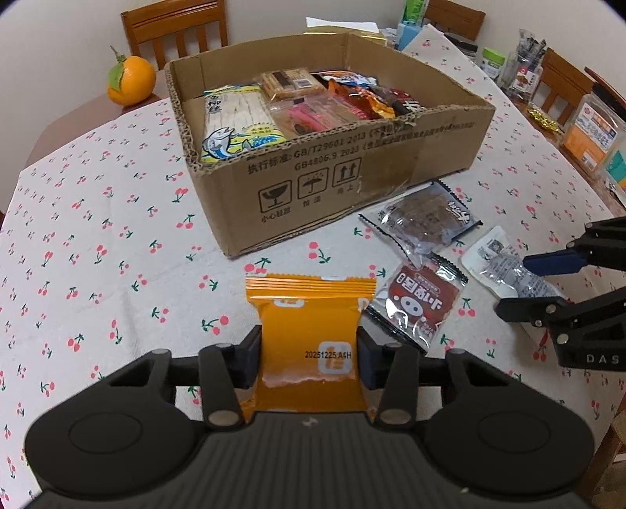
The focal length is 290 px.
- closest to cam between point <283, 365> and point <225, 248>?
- Point <283, 365> is closer.
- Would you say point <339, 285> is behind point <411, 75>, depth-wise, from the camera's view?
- no
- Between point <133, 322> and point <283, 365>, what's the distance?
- It's about 4.4 inches.
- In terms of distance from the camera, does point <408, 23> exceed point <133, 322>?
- yes
